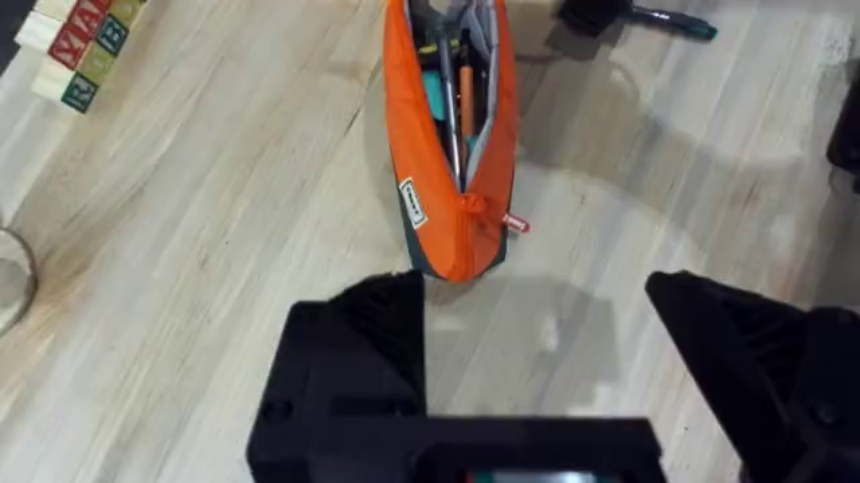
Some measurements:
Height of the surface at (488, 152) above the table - 8.4 centimetres.
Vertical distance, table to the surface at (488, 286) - 0.0 centimetres.
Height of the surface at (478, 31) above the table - 4.9 centimetres.
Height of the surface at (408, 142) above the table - 7.7 centimetres.
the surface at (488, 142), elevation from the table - 8.5 centimetres.
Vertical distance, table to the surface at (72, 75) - 2.9 centimetres.
